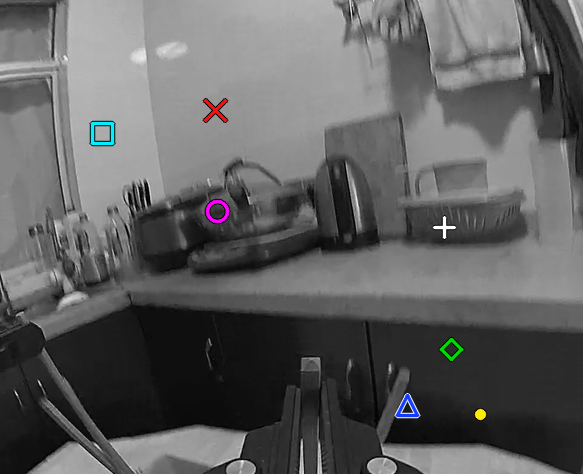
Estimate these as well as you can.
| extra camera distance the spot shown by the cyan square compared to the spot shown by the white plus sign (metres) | 0.766 |
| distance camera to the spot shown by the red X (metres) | 1.445 |
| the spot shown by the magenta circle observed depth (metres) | 0.939 |
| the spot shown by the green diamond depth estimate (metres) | 0.458 |
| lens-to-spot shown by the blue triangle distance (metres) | 0.516 |
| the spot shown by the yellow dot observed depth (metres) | 0.443 |
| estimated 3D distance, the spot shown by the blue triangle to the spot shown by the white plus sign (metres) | 0.392 |
